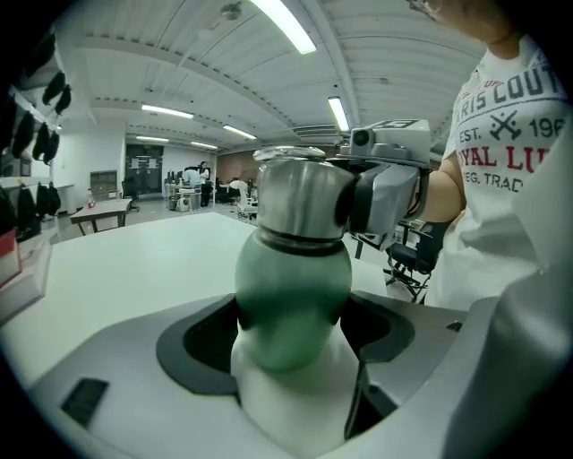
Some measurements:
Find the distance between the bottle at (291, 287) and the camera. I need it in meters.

0.07 m.

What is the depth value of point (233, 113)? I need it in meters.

Roughly 2.92 m.

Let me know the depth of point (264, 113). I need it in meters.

I'd say 2.92 m.

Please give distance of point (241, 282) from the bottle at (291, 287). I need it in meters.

About 0.04 m.

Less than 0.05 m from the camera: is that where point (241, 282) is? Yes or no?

No

